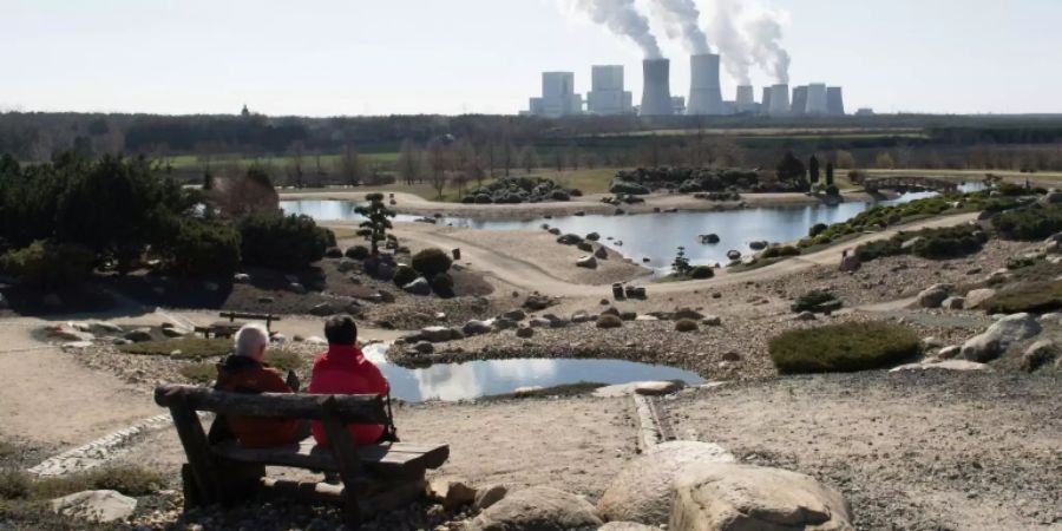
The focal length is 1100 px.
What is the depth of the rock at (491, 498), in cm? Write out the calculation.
Edge pixels: (472, 504), (509, 488)
Physical size ~ 32.9 cm
Size in pixels = sqrt((509 - 472)**2 + (504 - 488)**2) = 40 px
Depth = focal length * physical size / size in pixels = 1100 * 32.9 / 40 = 904.8 cm
